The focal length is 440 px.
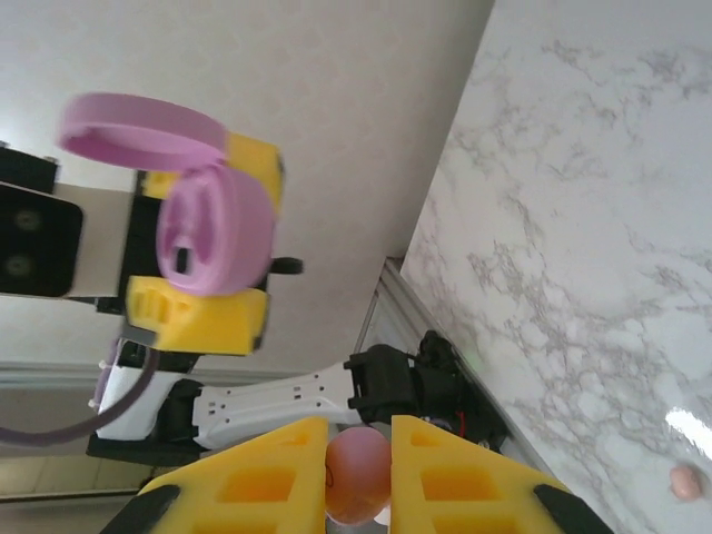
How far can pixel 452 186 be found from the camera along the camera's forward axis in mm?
648

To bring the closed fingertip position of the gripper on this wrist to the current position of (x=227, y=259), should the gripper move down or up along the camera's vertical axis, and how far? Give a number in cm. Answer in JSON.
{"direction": "up", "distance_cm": 3.8}

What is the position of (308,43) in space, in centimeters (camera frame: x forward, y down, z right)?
(61.4, -31.9, -6.7)

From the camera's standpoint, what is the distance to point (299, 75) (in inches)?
24.76

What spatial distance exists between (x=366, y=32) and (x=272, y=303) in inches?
18.62

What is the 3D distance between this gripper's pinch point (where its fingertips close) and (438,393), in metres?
0.462

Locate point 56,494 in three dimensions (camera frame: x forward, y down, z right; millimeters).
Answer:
(2581, 1330, -1779)

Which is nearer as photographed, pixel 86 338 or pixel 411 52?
pixel 411 52

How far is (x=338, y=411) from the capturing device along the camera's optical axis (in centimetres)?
49.1

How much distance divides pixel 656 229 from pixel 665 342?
0.297 ft

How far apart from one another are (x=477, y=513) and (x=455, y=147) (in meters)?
0.646

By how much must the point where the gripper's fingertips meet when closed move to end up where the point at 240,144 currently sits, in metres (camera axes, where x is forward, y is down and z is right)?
(0.070, -0.082, -0.043)

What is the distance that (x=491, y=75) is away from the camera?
0.592 metres

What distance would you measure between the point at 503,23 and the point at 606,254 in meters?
0.365

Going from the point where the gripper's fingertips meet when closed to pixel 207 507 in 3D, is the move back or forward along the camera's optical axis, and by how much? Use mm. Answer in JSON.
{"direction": "back", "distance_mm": 35}

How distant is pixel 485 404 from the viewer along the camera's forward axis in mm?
516

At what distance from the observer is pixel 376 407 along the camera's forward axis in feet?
1.627

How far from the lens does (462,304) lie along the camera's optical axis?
58.9 centimetres

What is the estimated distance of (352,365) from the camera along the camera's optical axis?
1.690 feet

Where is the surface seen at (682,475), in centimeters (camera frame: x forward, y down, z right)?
(31.1, 14.6, 23.3)

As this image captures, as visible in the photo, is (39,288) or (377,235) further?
(377,235)

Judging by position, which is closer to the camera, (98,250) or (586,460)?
(98,250)

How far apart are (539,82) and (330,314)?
0.524m

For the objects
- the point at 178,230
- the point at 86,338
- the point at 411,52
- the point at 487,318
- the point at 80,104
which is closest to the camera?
the point at 80,104

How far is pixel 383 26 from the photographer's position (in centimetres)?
63.5

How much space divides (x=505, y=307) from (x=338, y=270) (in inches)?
14.20

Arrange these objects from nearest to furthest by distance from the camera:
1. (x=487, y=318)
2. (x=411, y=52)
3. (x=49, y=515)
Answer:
(x=487, y=318) < (x=411, y=52) < (x=49, y=515)
